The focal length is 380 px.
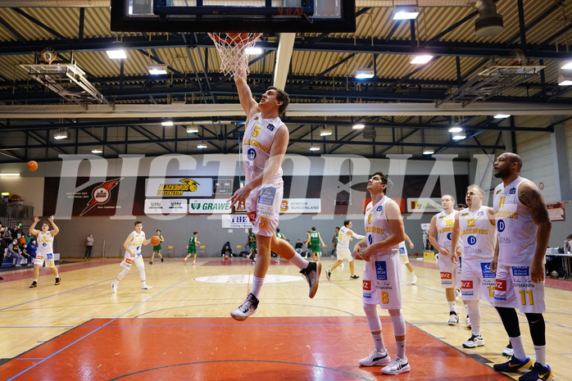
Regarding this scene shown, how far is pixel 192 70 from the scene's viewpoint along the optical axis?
16766 mm

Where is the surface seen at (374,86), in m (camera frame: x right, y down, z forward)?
(3.85, -4.55, 16.53)

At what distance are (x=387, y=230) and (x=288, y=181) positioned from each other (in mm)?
23292

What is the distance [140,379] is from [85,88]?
12001 millimetres

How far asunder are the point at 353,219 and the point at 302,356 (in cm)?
2394

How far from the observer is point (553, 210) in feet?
64.9

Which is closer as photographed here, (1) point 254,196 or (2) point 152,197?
(1) point 254,196

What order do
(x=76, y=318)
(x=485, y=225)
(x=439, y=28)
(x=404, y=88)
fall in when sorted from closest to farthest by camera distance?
(x=485, y=225) < (x=76, y=318) < (x=439, y=28) < (x=404, y=88)

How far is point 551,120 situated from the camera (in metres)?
20.5

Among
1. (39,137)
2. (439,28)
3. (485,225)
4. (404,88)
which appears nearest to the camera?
(485,225)

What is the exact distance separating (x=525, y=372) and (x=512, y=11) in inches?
463

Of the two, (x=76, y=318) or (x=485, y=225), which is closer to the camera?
(x=485, y=225)

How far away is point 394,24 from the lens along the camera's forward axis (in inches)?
485

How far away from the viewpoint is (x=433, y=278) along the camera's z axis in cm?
1401

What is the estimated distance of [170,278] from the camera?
47.5ft

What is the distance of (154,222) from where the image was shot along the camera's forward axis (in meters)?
28.2

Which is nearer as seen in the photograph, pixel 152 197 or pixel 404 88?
pixel 404 88

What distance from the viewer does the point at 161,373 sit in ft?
13.6

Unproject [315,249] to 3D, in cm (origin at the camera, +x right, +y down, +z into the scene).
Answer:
(151, 306, 1961)

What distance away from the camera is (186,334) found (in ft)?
19.1

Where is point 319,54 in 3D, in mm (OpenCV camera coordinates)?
(1283, -5258, 14617)

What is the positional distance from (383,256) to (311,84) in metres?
15.4

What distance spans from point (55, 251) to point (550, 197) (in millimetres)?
32685
